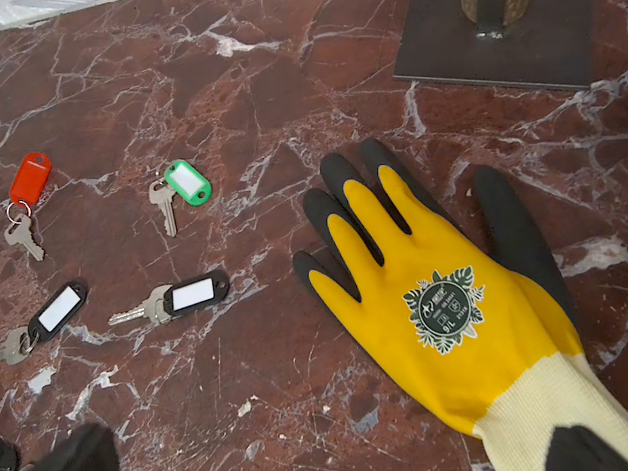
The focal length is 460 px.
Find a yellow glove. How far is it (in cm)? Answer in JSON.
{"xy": [460, 324], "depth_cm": 25.3}
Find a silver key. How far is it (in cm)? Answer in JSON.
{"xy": [17, 234], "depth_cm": 38.7}
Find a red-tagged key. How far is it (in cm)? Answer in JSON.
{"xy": [36, 167], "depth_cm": 40.3}
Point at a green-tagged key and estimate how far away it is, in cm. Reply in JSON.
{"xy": [184, 178], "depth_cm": 37.2}
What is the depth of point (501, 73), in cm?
34.6
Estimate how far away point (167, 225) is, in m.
0.358
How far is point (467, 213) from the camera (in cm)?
30.8
